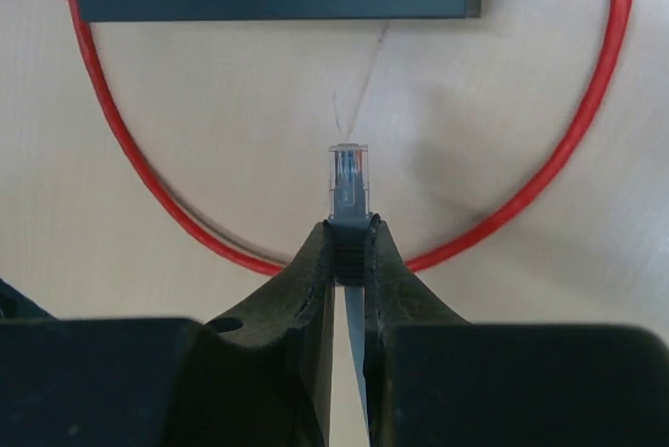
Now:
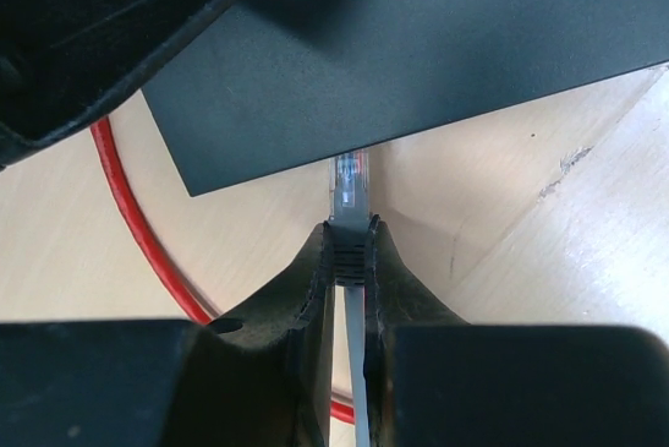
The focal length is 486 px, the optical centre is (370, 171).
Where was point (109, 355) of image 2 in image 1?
on the gripper
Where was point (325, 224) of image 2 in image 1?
on the gripper
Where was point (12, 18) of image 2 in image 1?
out of view
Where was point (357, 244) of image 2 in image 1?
on the gripper
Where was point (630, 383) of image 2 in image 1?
on the gripper
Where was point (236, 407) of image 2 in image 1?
on the gripper
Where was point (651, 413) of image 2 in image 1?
on the gripper
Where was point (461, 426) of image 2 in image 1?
on the gripper
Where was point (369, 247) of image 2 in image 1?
on the gripper
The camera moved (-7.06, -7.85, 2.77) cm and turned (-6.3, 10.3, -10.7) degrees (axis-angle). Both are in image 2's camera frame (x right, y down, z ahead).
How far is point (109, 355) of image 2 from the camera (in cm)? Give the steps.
Match in image 1: it moves with the camera, so can't triangulate
Depth ≈ 3.3 cm
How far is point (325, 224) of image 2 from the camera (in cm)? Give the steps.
Match in image 1: it moves with the camera, so can't triangulate
Depth ≈ 14.1 cm
